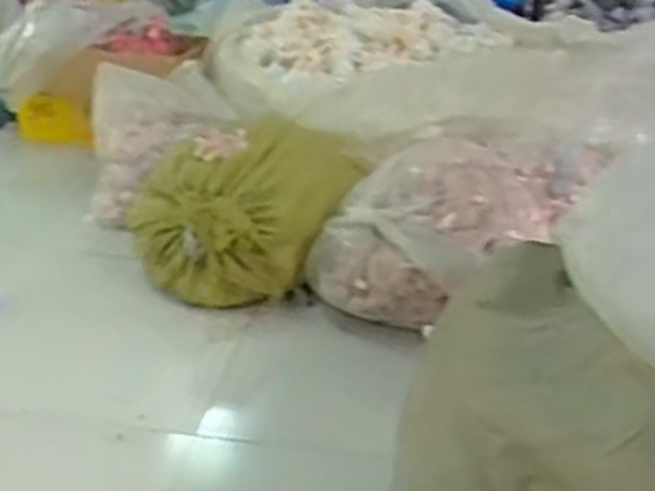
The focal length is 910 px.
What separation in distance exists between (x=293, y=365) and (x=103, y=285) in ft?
1.325

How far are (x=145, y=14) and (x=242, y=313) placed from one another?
102.5 cm

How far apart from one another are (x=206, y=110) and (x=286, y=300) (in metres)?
0.671

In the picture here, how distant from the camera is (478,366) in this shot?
1014 millimetres

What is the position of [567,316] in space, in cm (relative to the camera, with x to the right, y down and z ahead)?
(25.2, 7.5, 95.1)

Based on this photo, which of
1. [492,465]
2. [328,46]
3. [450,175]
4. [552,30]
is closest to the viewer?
[492,465]

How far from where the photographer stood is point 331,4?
2356mm

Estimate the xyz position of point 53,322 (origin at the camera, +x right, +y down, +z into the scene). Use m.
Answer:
(-0.535, 0.150, 1.772)

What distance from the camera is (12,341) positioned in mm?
1756

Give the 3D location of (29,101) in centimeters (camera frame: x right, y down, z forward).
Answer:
(-79.8, -38.6, 243.0)

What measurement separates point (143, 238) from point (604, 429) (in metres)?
1.147

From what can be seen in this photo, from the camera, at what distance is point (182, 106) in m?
2.220

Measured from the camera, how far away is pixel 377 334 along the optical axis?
1.733 metres

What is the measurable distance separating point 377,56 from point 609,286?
4.856 ft

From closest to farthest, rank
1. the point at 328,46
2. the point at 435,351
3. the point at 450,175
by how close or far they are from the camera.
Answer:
the point at 435,351 → the point at 450,175 → the point at 328,46

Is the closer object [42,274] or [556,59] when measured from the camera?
[42,274]

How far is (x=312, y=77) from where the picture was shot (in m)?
2.056

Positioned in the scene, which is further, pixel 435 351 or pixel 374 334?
pixel 374 334

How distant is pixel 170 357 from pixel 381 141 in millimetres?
695

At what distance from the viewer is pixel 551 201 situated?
6.214ft

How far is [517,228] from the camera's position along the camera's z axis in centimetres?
168.7

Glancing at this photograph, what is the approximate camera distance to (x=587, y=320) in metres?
0.931

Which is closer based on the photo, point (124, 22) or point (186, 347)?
point (186, 347)
